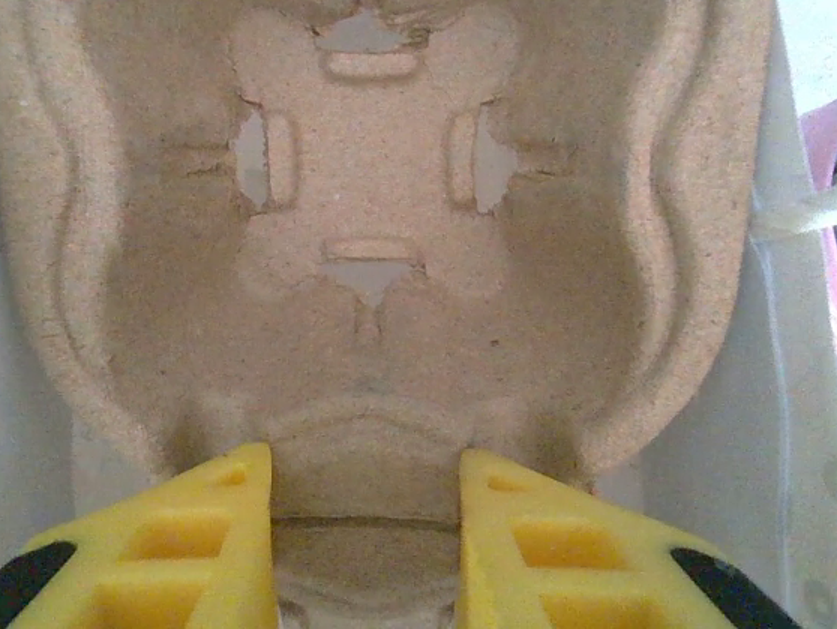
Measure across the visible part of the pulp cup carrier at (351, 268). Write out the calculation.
True size: about 10.4 cm
Edges: (12, 268), (740, 268)
Size in pixels = 740 - 12 = 728 px
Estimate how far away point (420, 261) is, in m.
0.122
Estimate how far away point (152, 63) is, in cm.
9.4
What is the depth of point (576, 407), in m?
0.091
